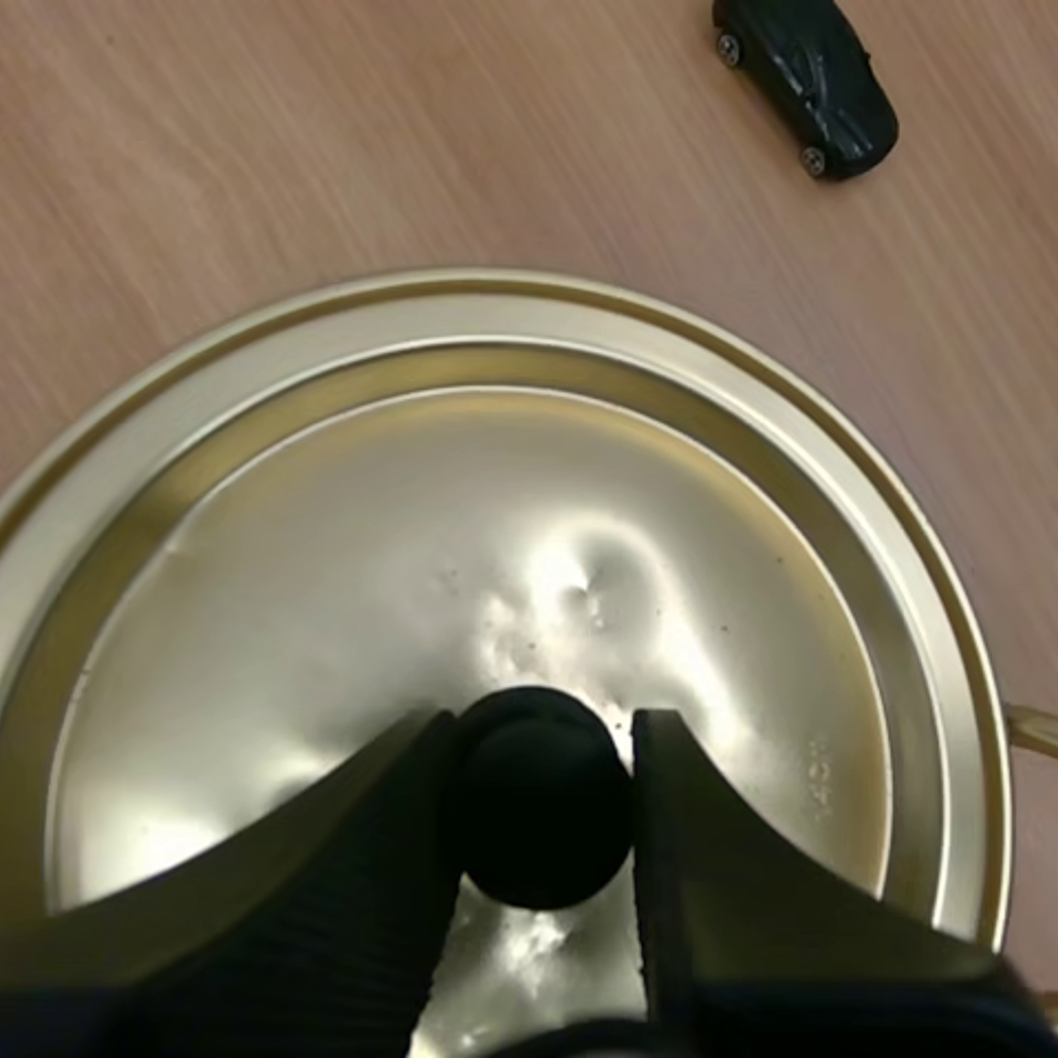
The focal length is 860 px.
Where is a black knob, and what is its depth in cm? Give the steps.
Position in the image: (545, 790)
Endpoints: (541, 686), (541, 909)
Size in pixels = 909 − 686 = 223 px
Physical size ≈ 3.0 cm
Distance from the camera = focal length × physical size ÷ size in pixels = 860 × 3.0 ÷ 223 = 11.6 cm
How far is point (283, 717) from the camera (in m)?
0.135
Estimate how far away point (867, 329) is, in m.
0.250
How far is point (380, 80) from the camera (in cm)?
22.3
